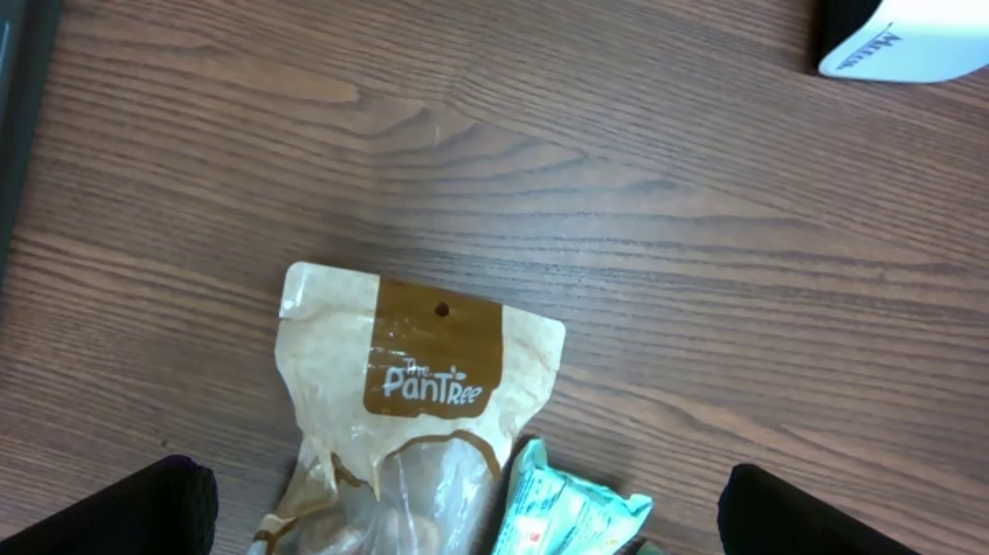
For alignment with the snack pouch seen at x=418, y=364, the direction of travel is left.
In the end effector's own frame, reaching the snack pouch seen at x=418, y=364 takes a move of 0.020 m to the left, 0.066 m down and 0.142 m forward.
